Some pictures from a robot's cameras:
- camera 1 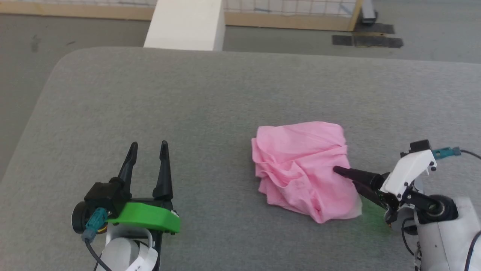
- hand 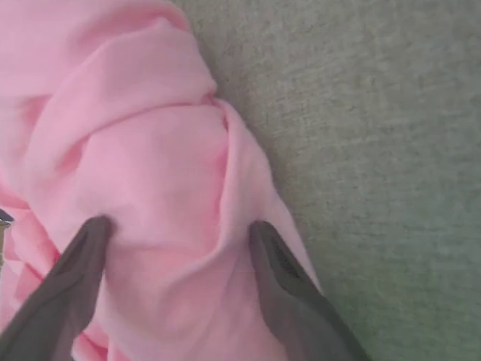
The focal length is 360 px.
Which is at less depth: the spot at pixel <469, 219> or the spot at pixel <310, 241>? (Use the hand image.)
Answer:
spot at pixel <469, 219>
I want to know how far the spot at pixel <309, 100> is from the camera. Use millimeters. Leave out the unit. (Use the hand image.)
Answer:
105
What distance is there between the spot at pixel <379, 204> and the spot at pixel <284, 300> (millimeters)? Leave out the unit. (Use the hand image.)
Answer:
35
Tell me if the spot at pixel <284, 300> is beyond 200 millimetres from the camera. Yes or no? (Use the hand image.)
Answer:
no
